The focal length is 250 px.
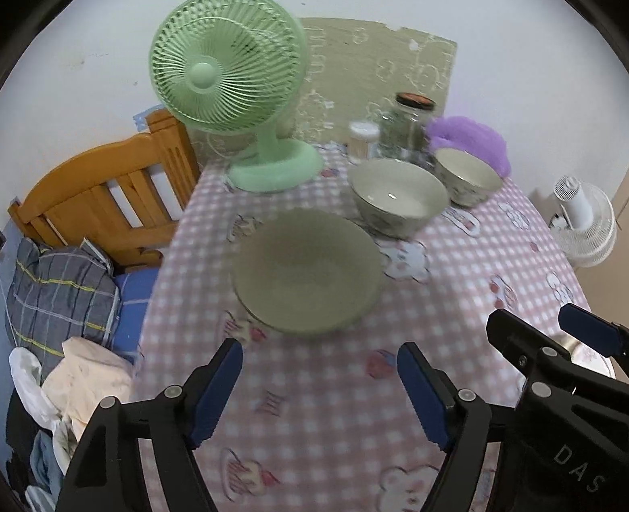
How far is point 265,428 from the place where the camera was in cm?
17.9

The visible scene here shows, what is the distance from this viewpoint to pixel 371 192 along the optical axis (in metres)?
0.319

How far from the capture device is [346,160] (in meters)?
0.451

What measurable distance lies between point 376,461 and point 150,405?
0.196 meters

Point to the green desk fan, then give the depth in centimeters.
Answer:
(231, 83), 21.7 centimeters

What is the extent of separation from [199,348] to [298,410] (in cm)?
12.1

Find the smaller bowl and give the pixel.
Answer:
[467,176]

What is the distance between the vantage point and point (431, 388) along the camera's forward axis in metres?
0.072

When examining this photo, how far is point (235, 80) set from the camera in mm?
214

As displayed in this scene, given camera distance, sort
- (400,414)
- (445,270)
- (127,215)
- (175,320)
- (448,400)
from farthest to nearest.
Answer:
(127,215), (445,270), (175,320), (400,414), (448,400)

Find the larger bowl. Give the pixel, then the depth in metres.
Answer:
[401,196], 0.327 metres

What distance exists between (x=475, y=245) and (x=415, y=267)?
0.120 metres

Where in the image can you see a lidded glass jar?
(405, 123)

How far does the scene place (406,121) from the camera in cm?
36.6

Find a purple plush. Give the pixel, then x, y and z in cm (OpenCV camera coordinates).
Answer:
(473, 135), at (32.4, -25.6, 39.1)

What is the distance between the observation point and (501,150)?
39.8 cm

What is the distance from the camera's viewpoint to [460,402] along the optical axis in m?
0.062

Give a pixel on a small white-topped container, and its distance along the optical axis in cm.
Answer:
(362, 138), 39.4 cm

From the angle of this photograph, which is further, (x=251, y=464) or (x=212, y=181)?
(x=212, y=181)

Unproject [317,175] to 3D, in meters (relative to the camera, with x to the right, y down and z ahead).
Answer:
(0.005, -0.140, 0.415)

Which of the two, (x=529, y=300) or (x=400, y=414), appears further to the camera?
(x=529, y=300)

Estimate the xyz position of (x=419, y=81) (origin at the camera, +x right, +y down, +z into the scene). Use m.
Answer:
(0.211, -0.364, 0.384)

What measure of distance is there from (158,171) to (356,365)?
1.959 feet
